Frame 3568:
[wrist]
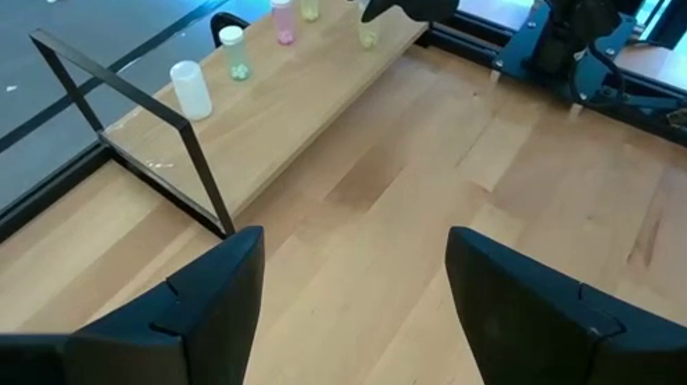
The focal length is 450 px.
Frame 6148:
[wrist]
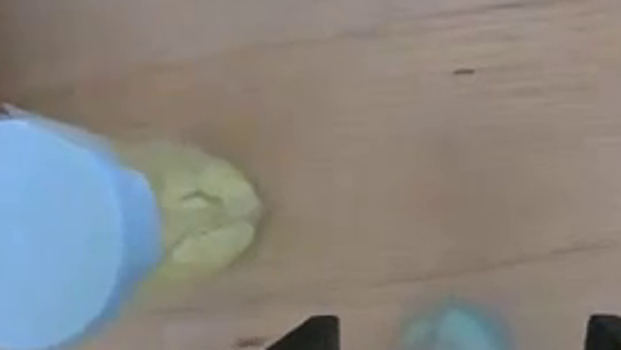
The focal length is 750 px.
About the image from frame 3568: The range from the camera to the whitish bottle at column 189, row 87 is 18 inches.
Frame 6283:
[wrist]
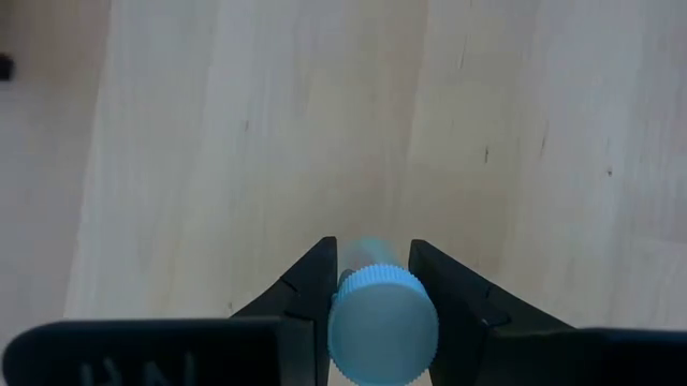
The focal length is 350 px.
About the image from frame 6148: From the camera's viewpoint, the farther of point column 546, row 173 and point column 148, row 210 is point column 546, row 173.
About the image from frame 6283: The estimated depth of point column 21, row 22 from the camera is 6 inches.
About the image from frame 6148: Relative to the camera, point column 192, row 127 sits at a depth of 6 inches.
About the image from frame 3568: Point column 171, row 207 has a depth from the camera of 19 inches.
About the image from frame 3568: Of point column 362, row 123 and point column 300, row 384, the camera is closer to point column 300, row 384.
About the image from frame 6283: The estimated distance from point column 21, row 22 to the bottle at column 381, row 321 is 8 inches.
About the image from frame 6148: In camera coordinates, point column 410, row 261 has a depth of 6 inches.
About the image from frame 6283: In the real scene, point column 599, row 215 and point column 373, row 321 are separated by 5 inches, point to point.
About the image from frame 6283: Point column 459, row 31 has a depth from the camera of 6 inches.
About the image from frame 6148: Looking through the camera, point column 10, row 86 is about 6 inches away.
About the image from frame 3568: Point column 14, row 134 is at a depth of 66 inches.
